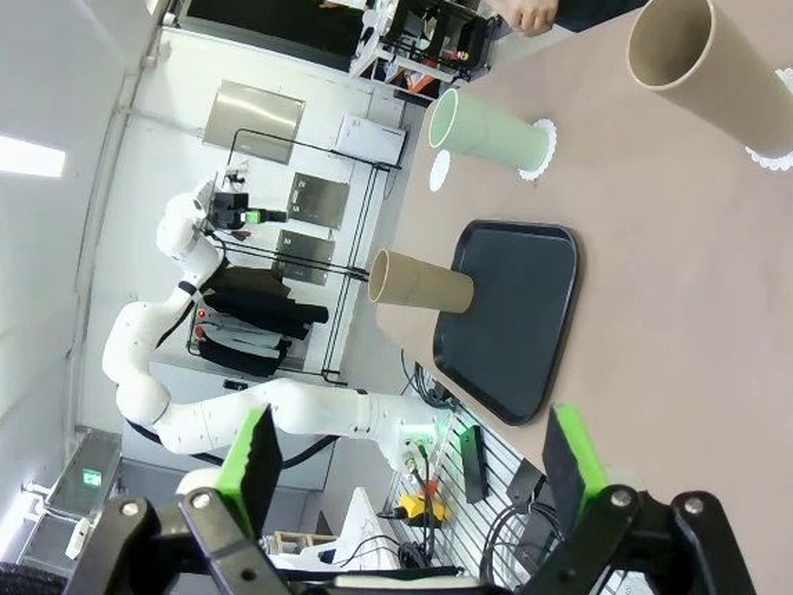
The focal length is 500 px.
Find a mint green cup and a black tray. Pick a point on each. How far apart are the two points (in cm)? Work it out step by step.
Mint green cup: at (469, 127), depth ~ 64.1 cm
Black tray: at (497, 349), depth ~ 69.9 cm
Offset across the image ~ 30.9 cm
Depth offset = 69.9 - 64.1 = 5.8 cm
Straight-line distance = sqrt(offset across the image**2 + depth offset**2) = sqrt(30.9**2 + 5.8**2) = 31.4 cm
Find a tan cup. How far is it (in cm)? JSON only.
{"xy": [676, 42], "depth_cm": 31.2}
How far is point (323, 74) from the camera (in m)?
4.422
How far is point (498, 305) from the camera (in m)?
0.725
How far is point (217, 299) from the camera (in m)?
4.170
